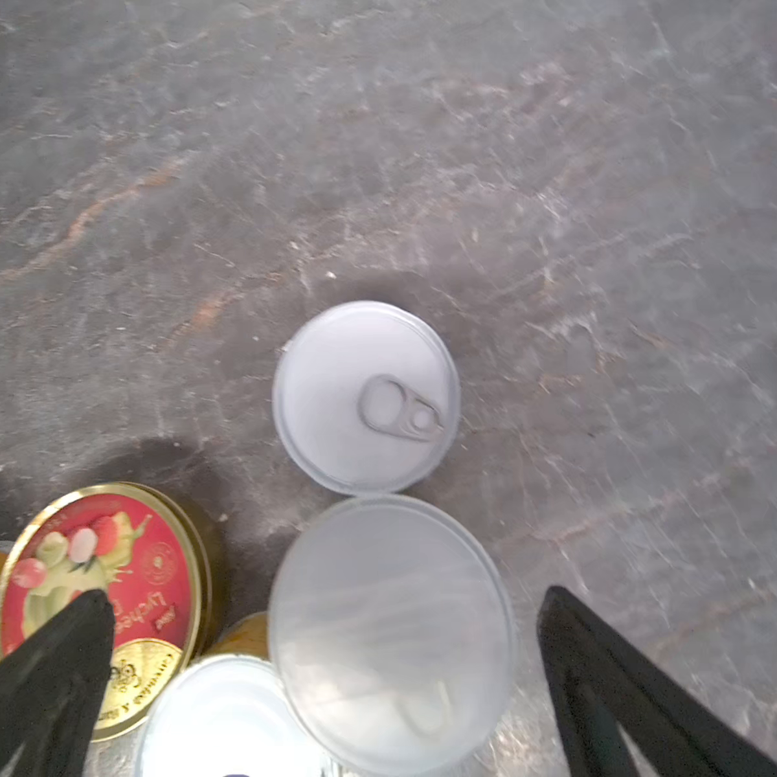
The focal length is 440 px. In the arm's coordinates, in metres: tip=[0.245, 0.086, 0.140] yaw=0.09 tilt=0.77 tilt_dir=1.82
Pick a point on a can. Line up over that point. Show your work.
Can: at (118, 538)
Spot straight below the gripper: (342, 584)
Offset right in the image ≈ -0.105 m
Offset up in the image ≈ 0.011 m
Image right, in the arm's axes = (cos(yaw), sin(yaw)) = (cos(0.09), sin(0.09)) = (0.996, 0.090)
Image up, in the arm's axes = (-sin(yaw), cos(yaw)) = (-0.090, 0.996)
Move = offset right × image right + offset up × image up = -0.105 × (0.996, 0.090) + 0.011 × (-0.090, 0.996) = (-0.106, 0.002) m
Goal = tip + move = (0.245, 0.086) + (-0.106, 0.002) = (0.139, 0.088) m
Distance to move = √((-0.106)² + 0.002²) = 0.106 m
Lined up already (within 0.02 m)? 0.106 ≥ 0.02, so no
